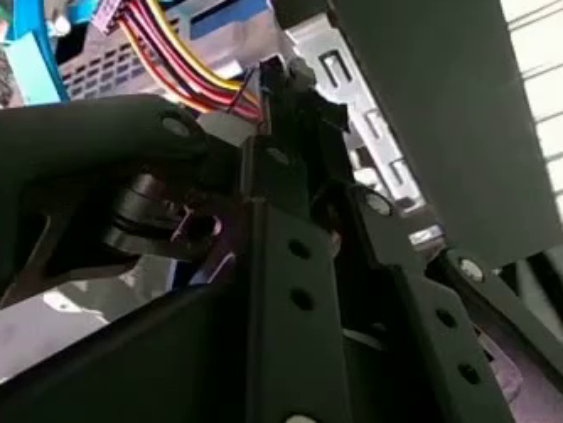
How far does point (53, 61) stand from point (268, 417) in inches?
3.91

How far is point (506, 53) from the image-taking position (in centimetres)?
16.8

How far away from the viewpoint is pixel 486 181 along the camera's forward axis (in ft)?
0.668

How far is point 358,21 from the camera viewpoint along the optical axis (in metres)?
0.156

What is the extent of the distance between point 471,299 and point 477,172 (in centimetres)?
9.2

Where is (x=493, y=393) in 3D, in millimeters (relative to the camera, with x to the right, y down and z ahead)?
(26, 22, 86)

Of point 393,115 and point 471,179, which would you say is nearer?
point 393,115

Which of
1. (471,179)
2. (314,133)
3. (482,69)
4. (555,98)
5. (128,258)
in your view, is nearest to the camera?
(128,258)

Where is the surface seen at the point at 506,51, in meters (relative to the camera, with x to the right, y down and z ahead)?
(0.056, -0.040, 0.168)

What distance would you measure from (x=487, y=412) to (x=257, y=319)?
1.18 inches

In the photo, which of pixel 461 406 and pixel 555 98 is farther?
pixel 555 98

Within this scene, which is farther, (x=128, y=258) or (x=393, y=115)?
(x=393, y=115)

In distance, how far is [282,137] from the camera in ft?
0.418

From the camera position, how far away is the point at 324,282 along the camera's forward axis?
0.292 feet

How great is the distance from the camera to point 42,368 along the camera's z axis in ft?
0.221

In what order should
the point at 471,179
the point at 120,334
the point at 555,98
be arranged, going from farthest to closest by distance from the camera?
the point at 555,98 > the point at 471,179 > the point at 120,334

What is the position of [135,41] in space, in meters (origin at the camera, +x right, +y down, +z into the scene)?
(-0.034, -0.040, 0.153)

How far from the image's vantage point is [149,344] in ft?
0.245

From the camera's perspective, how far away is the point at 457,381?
0.085 m

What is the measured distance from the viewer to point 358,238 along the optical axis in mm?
116

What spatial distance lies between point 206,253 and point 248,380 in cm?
4.3

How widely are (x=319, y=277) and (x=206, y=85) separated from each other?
8.0 cm

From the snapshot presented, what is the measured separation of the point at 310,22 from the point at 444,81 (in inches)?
1.53
